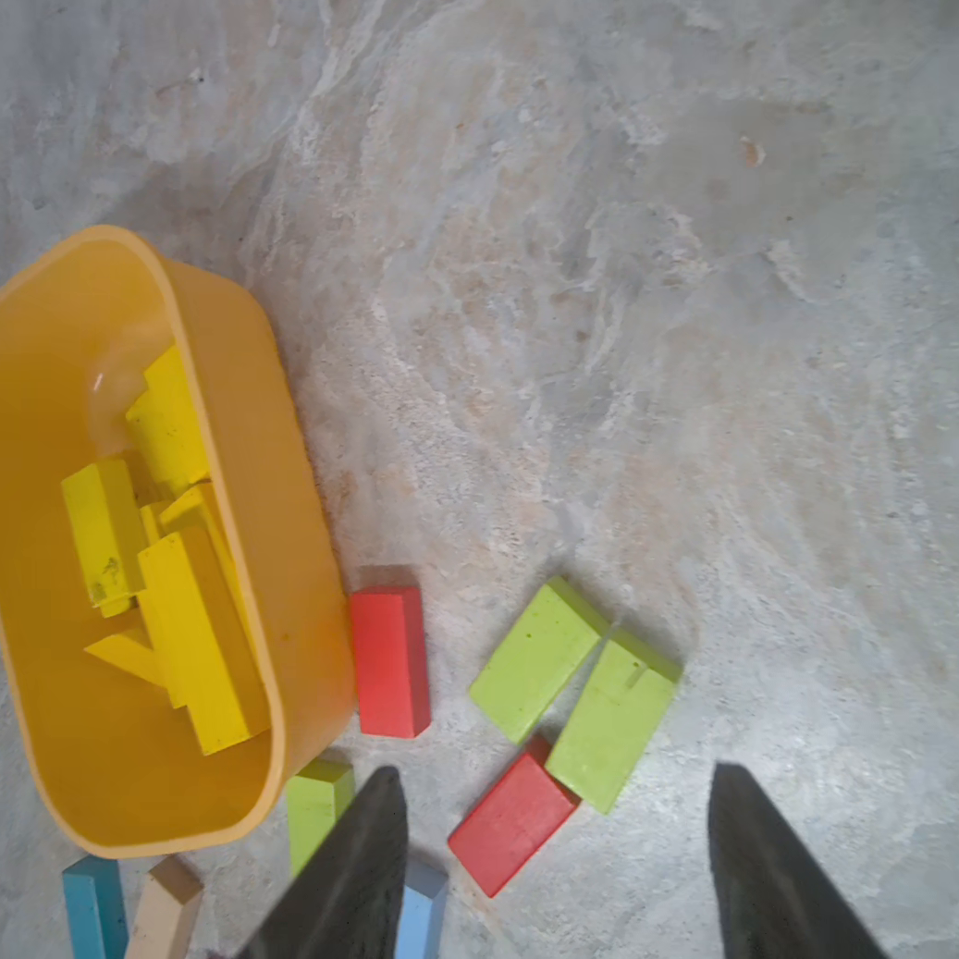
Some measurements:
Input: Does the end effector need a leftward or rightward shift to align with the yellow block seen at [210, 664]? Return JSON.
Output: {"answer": "left"}
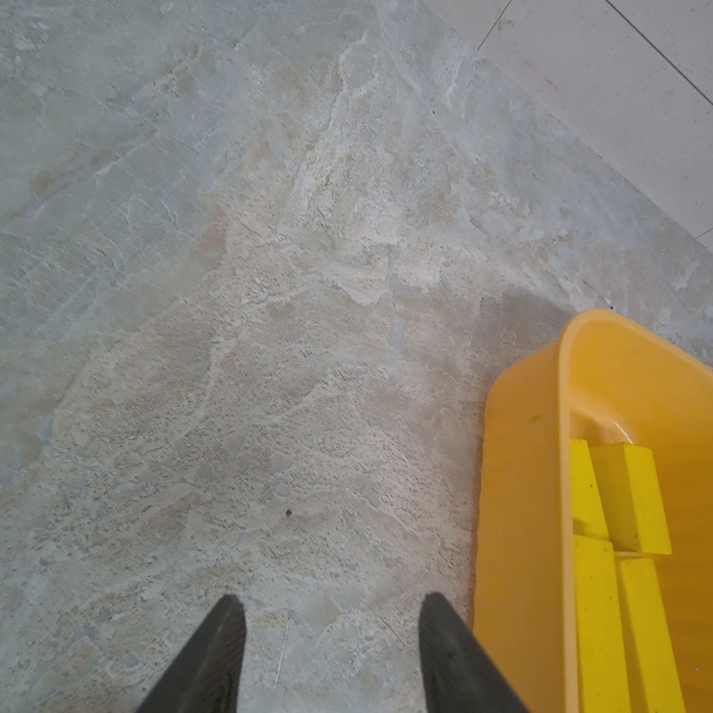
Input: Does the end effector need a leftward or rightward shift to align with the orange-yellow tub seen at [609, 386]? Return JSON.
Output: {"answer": "right"}
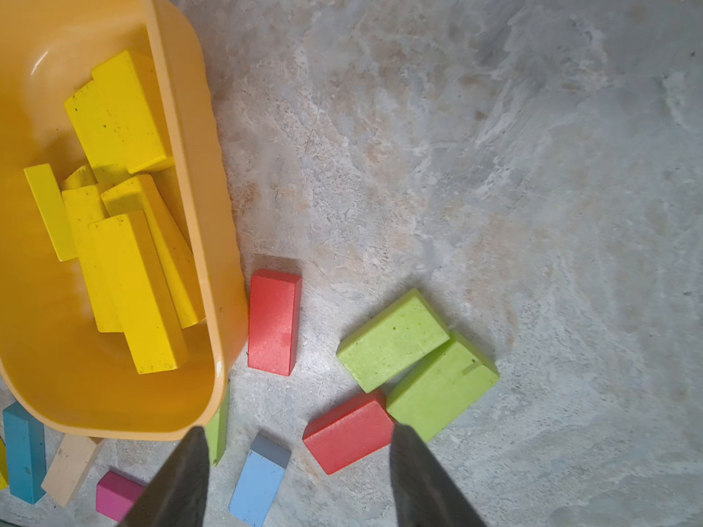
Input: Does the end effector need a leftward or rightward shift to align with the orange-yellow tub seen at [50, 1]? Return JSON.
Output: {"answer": "left"}
